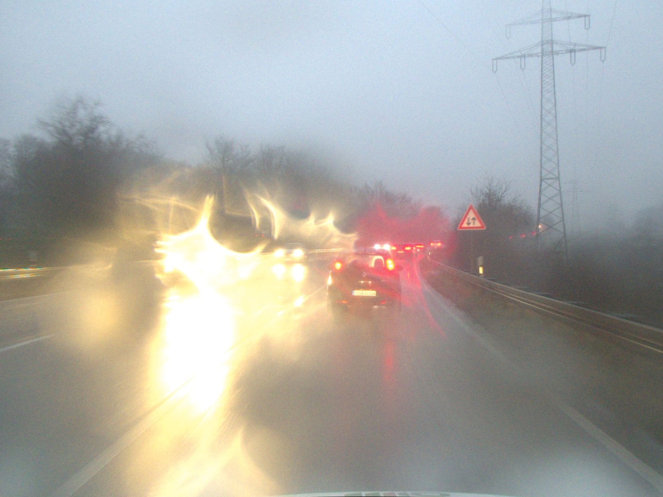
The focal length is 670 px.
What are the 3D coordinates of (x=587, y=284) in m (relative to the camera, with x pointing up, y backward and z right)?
(-0.99, -18.93, 7.37)

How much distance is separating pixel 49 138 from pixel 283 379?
110ft

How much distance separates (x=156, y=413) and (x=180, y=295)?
2056 cm

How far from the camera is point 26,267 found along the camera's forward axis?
2065cm

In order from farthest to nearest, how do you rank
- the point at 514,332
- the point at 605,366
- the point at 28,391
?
the point at 514,332 → the point at 605,366 → the point at 28,391

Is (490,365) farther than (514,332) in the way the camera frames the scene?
Yes

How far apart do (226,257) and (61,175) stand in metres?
17.0

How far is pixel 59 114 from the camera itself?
3719 cm

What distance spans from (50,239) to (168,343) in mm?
14131

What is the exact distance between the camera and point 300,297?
13648 millimetres

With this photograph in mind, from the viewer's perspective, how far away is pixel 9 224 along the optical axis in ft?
65.6

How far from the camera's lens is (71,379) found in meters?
7.53

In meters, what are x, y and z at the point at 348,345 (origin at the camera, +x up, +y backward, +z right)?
(-1.89, -13.69, 0.35)

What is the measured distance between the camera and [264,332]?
11669 millimetres

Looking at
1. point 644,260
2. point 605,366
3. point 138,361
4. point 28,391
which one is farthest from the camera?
point 644,260

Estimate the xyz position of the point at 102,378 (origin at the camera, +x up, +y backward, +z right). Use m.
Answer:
(-1.38, -7.60, -2.56)

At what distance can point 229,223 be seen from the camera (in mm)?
55356

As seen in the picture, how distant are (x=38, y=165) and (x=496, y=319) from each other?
105 feet

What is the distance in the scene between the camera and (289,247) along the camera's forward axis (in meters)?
50.5

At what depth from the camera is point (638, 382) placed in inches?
279

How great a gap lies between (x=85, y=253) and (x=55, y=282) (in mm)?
2615

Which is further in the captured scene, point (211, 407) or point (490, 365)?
point (490, 365)

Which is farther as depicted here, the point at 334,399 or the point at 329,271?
the point at 329,271
